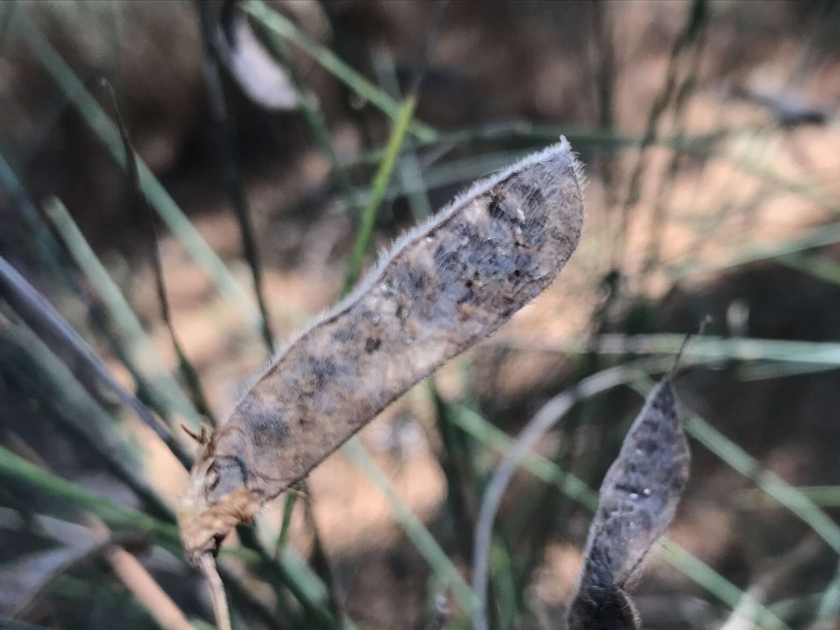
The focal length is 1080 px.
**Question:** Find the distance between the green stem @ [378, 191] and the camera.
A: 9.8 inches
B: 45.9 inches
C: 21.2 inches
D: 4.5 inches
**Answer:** D: 4.5 inches

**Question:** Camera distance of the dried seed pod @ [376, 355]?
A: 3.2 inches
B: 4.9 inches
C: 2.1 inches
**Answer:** A: 3.2 inches

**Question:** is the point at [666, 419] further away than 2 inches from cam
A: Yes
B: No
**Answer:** A: Yes

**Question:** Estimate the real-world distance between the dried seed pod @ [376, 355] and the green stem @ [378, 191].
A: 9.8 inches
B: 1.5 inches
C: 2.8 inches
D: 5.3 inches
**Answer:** B: 1.5 inches

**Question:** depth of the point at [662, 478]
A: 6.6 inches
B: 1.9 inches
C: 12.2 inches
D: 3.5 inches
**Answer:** D: 3.5 inches

